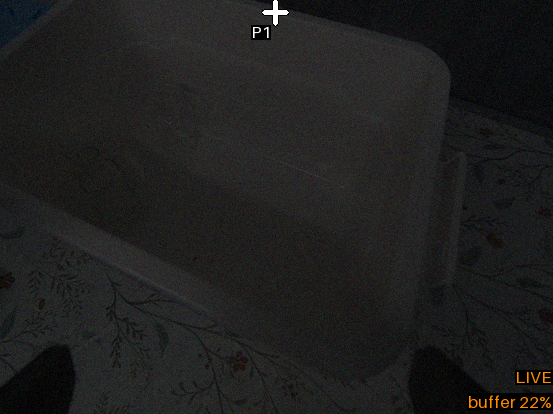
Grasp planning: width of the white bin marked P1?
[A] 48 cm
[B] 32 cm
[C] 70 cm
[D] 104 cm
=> [B] 32 cm
